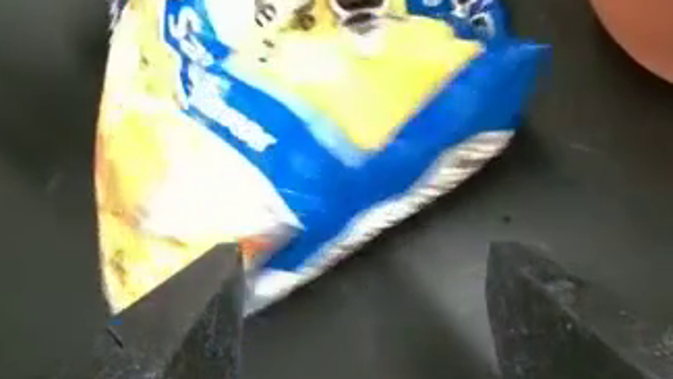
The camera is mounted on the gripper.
How far do I shift left or right to line up with the blue-and-yellow noodle packet at pixel (317, 73)?
Left 10 millimetres
how far till the fingertips are even with the blue-and-yellow noodle packet at pixel (317, 73)
Around 48 millimetres
